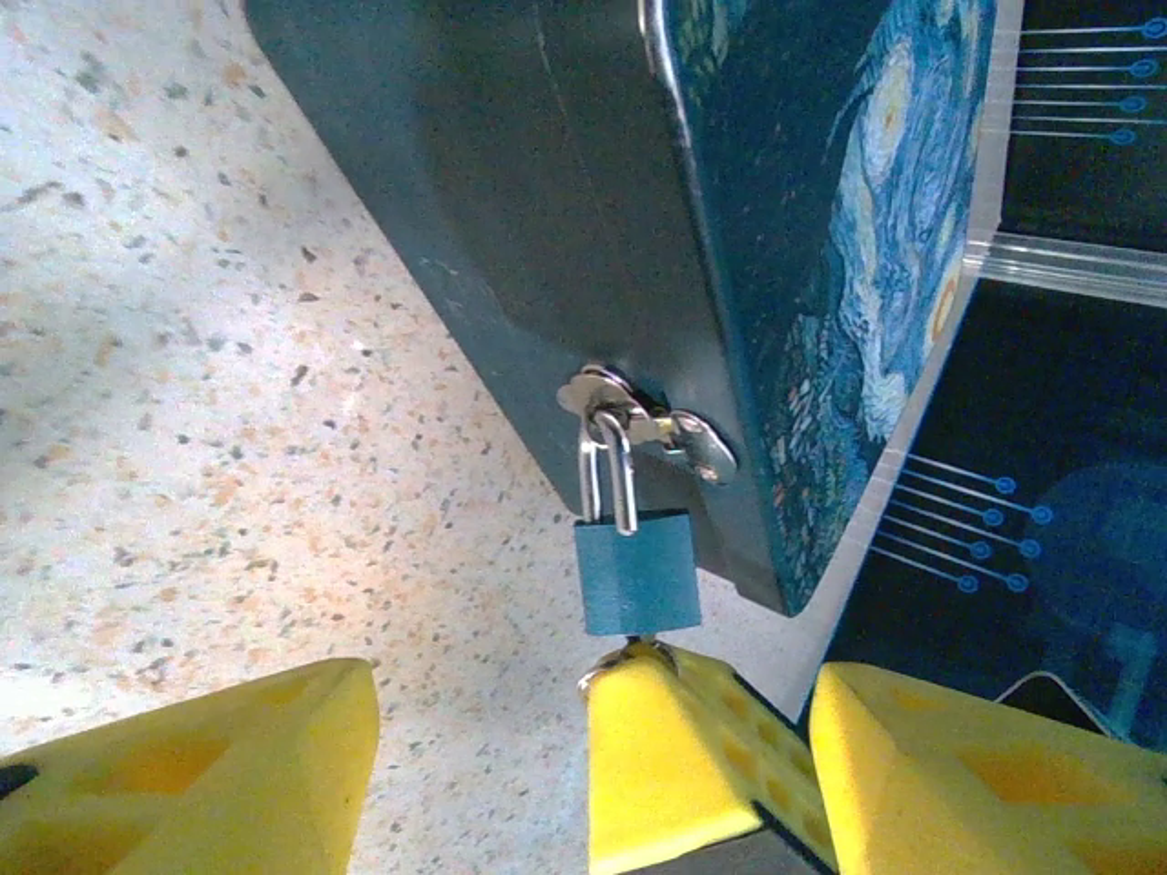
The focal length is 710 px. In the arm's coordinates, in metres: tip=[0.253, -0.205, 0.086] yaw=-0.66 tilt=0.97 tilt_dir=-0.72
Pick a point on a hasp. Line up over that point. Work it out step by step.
Hasp: pixel (690, 434)
Going straight down, the gripper lands at: (257, 504)
Error right in the picture ~ 0.047 m
Error up in the picture ~ 0.014 m
Picture right, in the arm's axes = (cos(yaw), sin(yaw)) = (cos(-0.66), sin(-0.66)) = (0.790, -0.613)
Picture up, in the arm's axes = (-sin(yaw), cos(yaw)) = (0.613, 0.790)
Move = error right * picture right + error up * picture up = 0.047 * (0.790, -0.613) + 0.014 * (0.613, 0.790) = (0.046, -0.018) m
Target = tip + move = (0.253, -0.205) + (0.046, -0.018) = (0.299, -0.223) m
Distance to move = sqrt(0.046**2 + (-0.018)**2) = 0.049 m
Lined up already (within 0.02 m)? 0.049 >= 0.02, so no
